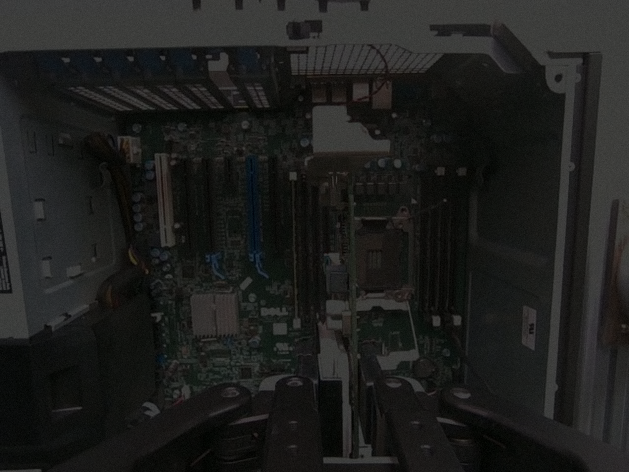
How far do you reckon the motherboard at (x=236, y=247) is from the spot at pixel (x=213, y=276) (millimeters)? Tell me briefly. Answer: Looks like 37 mm.
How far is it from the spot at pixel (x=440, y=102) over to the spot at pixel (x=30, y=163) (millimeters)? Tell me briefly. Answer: Best guess: 331 mm.
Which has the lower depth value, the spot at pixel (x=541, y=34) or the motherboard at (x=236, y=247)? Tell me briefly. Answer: Closer: the spot at pixel (x=541, y=34)
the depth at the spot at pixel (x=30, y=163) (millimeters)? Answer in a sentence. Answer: The camera is 241 mm from the spot at pixel (x=30, y=163).
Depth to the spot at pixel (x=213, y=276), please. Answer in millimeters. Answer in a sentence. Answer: It's roughly 376 mm from the lens.
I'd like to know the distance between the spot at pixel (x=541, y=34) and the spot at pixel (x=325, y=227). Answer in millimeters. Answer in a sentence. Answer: They're about 220 mm apart.
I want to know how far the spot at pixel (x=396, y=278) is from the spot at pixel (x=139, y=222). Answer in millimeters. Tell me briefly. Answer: 253 mm
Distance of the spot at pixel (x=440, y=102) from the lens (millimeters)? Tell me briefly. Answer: 362 mm, roughly.
